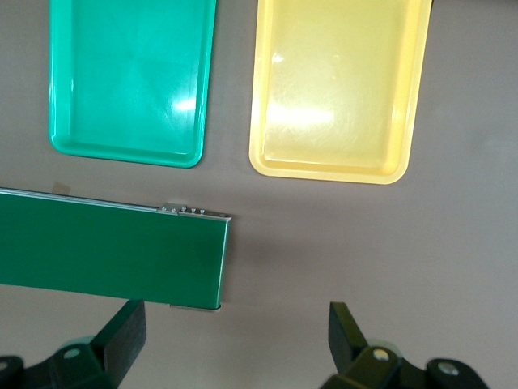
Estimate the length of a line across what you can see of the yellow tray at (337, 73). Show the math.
Real size ≈ 26.6 cm
Opposite edges: (253, 82), (418, 92)
Apparent size = sqrt((418 - 253)^2 + (92 - 82)^2) = 165 px
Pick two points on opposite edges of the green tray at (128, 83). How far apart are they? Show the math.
Real size ≈ 25.4 cm
Opposite edges: (49, 83), (208, 83)
Apparent size = 208 - 49 = 159 px
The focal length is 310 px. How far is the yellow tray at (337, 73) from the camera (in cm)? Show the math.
Depth = focal length * real size / apparent size = 310 * 26.6 / 165 = 50.0 cm
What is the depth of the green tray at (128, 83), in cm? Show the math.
Depth = focal length * real size / apparent size = 310 * 25.4 / 159 = 49.5 cm
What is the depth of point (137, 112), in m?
0.527
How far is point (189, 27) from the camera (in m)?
0.506
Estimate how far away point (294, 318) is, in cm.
59.1
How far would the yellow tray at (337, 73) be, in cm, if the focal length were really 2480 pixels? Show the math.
Depth = focal length * real size / apparent size = 2480 * 26.6 / 165 = 399.8 cm
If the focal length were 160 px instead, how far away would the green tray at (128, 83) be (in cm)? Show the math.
Depth = focal length * real size / apparent size = 160 * 25.4 / 159 = 25.6 cm
